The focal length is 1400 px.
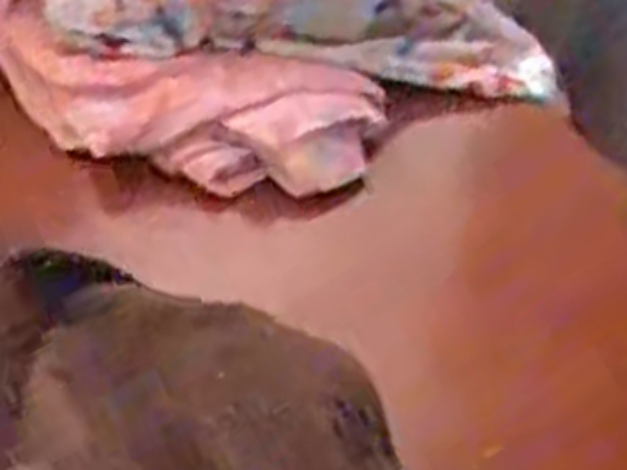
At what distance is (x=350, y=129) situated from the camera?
649mm

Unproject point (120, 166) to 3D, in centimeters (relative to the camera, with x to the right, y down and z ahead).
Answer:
(-8.9, -3.1, 64.3)

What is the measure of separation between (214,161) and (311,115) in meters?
0.051

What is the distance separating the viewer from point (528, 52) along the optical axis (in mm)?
776

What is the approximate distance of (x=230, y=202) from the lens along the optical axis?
2.110 ft

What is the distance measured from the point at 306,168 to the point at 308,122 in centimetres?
2.3

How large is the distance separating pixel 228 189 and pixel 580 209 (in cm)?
21.3

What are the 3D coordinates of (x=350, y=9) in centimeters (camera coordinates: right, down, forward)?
(1.9, -11.3, 70.6)

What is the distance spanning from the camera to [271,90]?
0.657 metres

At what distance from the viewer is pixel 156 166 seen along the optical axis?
2.098 ft

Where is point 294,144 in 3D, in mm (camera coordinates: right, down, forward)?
(-9, -42, 641)

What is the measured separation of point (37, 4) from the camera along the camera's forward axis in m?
0.697

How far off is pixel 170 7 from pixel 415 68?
12.5 cm

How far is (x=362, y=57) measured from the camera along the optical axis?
2.293 feet

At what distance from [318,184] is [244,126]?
0.141 ft

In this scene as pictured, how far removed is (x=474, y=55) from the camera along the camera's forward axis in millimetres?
725

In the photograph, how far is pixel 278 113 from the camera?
64.9 cm
